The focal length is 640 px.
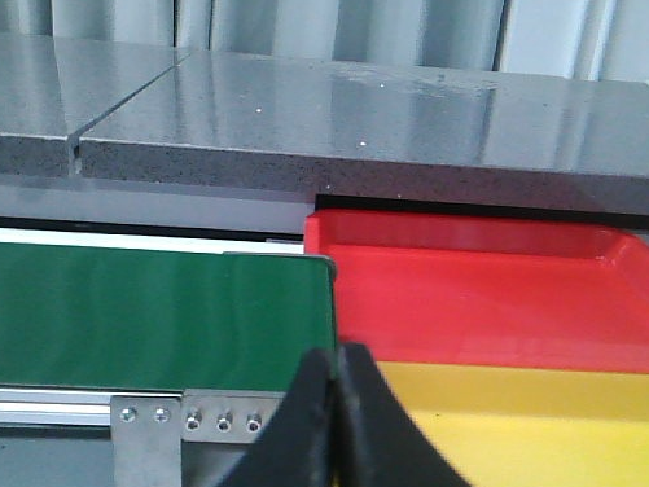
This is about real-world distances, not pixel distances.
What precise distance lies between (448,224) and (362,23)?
0.722 metres

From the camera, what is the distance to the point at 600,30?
44.65 inches

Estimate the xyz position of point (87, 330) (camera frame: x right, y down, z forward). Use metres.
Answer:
(-0.128, 0.047, 0.349)

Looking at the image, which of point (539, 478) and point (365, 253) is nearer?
point (539, 478)

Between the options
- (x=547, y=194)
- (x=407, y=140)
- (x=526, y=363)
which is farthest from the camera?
(x=407, y=140)

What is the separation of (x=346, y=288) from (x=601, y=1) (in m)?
0.876

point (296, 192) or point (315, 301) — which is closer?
point (315, 301)

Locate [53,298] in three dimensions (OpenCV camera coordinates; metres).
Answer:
(-0.158, 0.032, 0.378)

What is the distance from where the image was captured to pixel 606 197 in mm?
604

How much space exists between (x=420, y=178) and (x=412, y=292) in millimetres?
111

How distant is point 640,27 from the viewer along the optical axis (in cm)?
114.2

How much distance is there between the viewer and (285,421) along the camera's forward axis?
8.7cm

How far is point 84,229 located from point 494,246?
0.403 m

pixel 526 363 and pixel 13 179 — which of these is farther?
pixel 13 179

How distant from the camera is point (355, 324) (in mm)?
500

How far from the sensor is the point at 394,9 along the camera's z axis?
1192mm

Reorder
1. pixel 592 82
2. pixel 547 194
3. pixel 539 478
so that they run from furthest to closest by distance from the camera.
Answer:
pixel 592 82 → pixel 547 194 → pixel 539 478

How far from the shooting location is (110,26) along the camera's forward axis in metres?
1.190

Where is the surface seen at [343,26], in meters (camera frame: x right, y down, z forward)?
(0.037, -0.413, 1.202)

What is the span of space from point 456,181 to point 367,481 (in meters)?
0.542

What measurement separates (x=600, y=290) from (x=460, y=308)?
14.5 centimetres

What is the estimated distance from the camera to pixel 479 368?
1.333ft

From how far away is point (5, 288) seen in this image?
38.5cm
